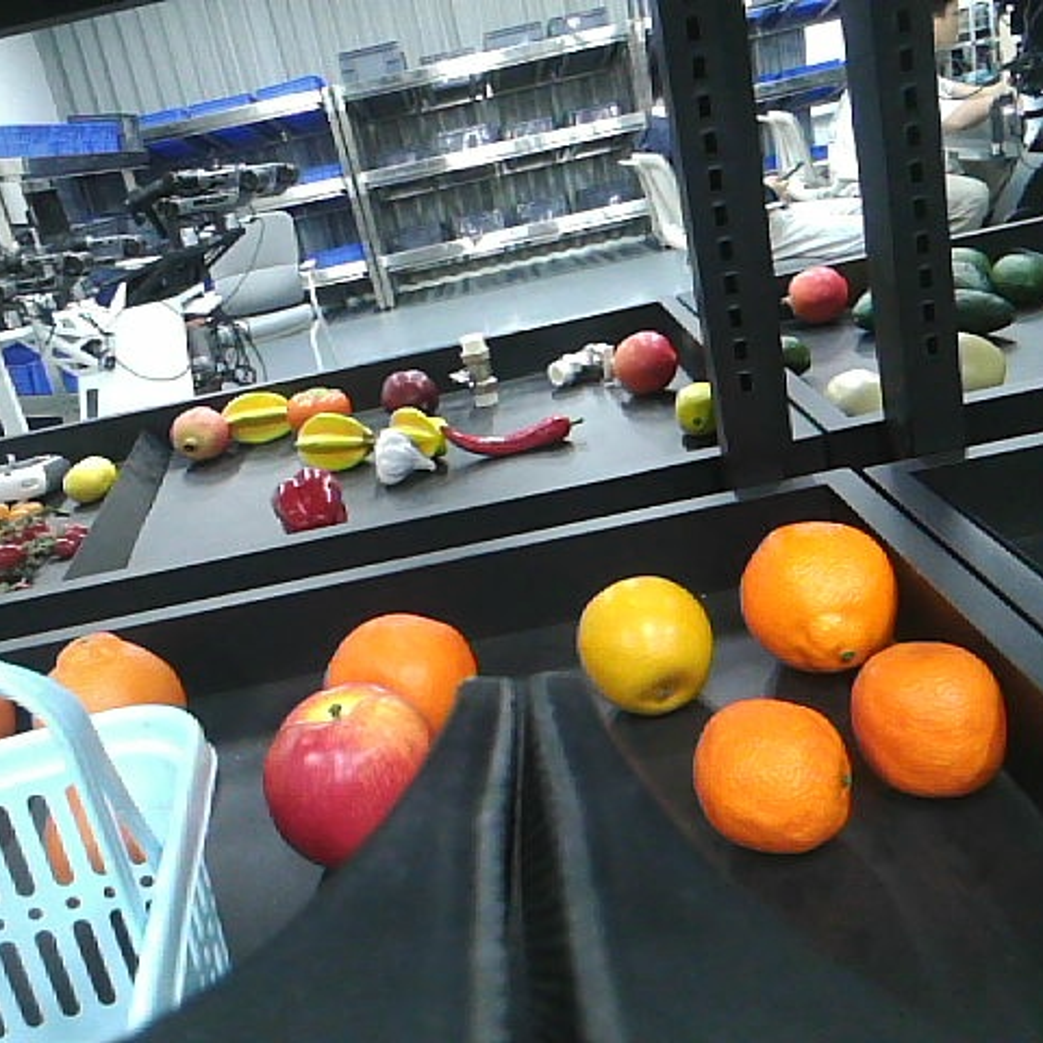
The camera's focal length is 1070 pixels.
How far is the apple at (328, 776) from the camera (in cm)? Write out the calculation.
Physical size ≈ 9.2 cm
Opposite edges: (285, 837), (390, 693)
Size in the image = √((390 - 285)² + (837 - 693)²) = 178 px
Distance from the camera = focal length · physical size / size in the image = 1070 · 9.2 / 178 = 55.3 cm
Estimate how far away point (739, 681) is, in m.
0.702
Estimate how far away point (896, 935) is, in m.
0.478
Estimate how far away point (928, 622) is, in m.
0.638
